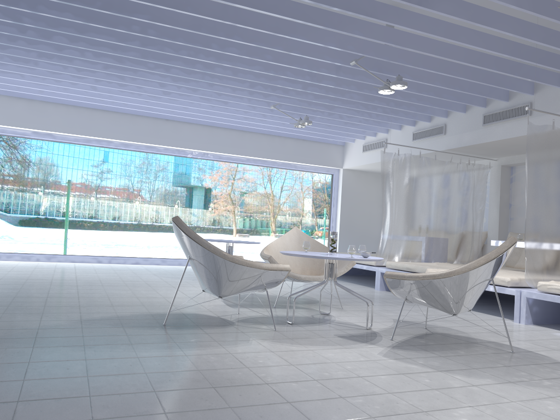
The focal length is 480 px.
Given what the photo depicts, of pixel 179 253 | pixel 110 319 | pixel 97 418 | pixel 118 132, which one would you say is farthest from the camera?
pixel 179 253

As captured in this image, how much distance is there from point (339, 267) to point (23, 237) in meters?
6.69

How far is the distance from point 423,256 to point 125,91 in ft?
15.6

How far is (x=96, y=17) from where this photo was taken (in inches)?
173

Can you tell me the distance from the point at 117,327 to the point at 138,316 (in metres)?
0.41

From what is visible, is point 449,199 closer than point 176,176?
Yes

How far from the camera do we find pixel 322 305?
185 inches

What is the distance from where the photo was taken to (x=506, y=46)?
449 centimetres

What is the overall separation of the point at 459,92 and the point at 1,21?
515 centimetres

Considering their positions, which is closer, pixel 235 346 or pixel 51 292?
pixel 235 346

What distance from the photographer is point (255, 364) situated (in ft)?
8.22

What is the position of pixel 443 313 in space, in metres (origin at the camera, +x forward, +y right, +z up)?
(4.74, 1.59, -1.01)

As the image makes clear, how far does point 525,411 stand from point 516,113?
4.61 meters

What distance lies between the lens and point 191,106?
7.21m

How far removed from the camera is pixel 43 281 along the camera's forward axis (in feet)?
17.1

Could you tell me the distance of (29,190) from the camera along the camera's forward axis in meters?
8.88

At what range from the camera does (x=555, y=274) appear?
4634mm

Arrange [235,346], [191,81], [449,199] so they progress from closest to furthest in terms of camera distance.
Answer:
[235,346] → [191,81] → [449,199]

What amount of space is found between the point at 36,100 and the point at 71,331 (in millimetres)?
5549

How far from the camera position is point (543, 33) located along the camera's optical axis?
165 inches

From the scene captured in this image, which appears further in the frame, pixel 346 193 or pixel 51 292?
pixel 346 193

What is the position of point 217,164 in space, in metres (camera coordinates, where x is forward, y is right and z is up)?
(10.31, -1.33, 0.96)

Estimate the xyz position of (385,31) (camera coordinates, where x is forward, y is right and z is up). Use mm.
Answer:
(4379, 956, 1607)
